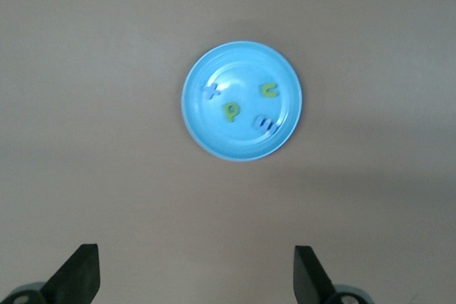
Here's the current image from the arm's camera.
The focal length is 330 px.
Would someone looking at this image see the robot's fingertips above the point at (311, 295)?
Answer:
Yes
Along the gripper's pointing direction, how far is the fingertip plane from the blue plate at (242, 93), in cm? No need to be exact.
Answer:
42 cm
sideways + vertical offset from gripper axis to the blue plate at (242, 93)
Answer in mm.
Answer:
Right: 53 mm / up: 105 mm
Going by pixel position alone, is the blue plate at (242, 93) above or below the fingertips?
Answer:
Above
